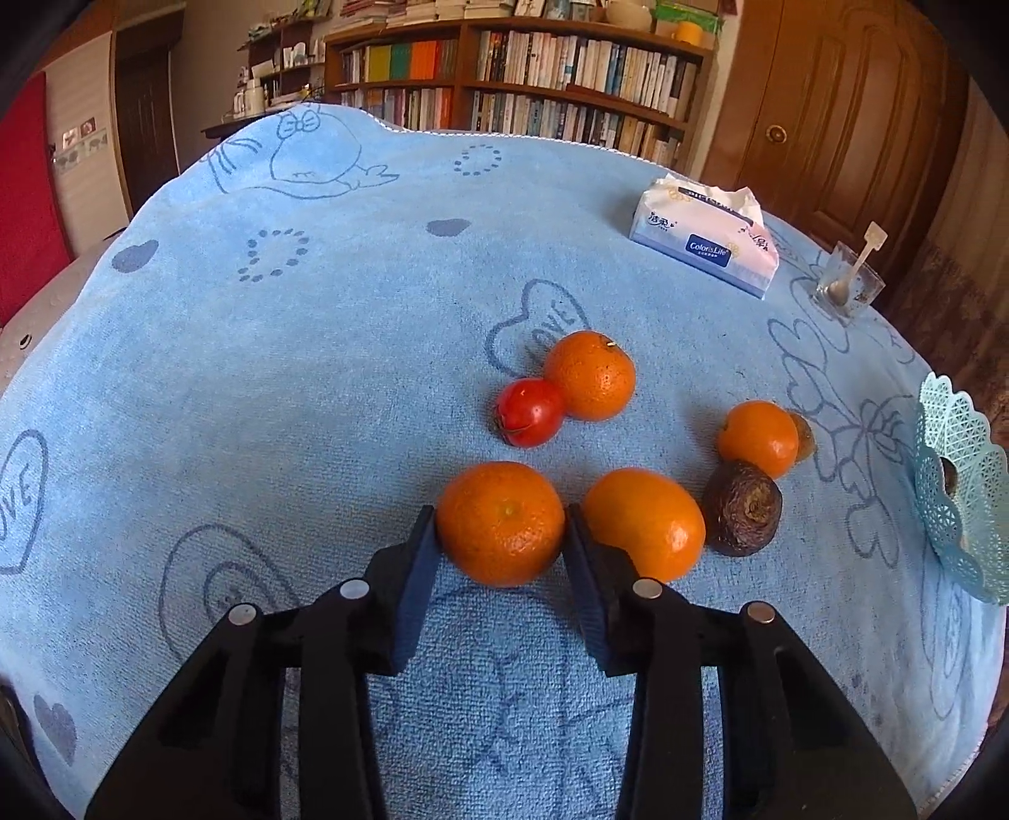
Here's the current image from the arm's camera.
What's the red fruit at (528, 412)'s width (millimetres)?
Just about 28mm.
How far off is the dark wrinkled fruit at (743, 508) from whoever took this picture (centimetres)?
About 12.5cm.
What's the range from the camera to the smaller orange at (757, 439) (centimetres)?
Somewhere near 14.0cm.
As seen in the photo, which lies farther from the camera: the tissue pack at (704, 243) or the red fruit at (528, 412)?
The tissue pack sits farther back.
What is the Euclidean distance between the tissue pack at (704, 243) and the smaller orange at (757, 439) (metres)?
Approximately 0.192m.
